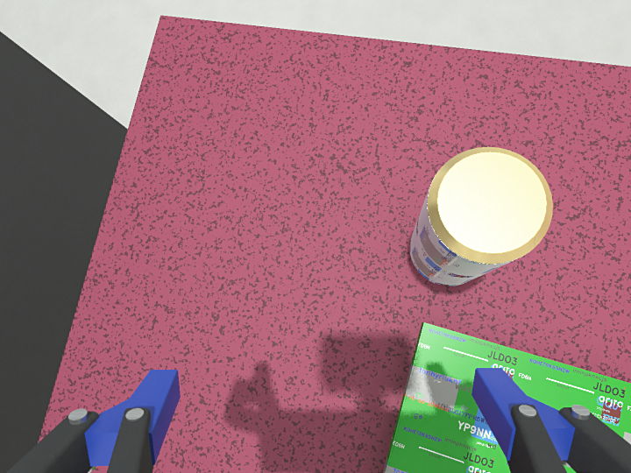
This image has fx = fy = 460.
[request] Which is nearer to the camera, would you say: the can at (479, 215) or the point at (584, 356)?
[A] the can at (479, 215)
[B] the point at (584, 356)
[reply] [A] the can at (479, 215)
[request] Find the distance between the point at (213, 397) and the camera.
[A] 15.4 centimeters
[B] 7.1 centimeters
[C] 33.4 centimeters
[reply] [C] 33.4 centimeters
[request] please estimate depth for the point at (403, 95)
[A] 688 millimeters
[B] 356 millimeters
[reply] [B] 356 millimeters
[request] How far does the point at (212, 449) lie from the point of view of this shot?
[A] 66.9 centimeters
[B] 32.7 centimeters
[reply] [B] 32.7 centimeters
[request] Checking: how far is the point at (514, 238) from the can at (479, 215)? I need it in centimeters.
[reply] 1.7 centimeters
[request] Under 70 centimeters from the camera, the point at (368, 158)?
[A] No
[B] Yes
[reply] [B] Yes
